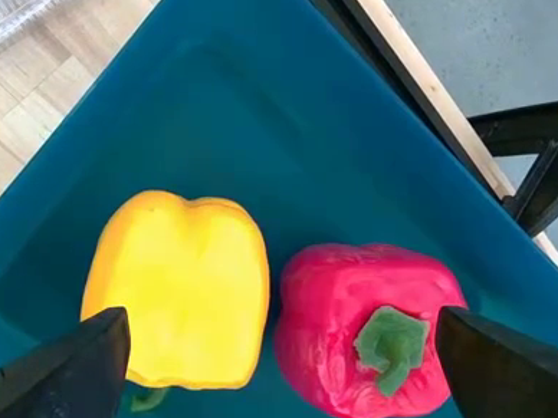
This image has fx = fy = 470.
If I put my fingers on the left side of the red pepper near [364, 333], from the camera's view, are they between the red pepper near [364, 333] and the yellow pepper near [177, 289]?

Yes.

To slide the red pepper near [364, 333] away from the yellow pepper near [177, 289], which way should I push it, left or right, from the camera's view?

Right.

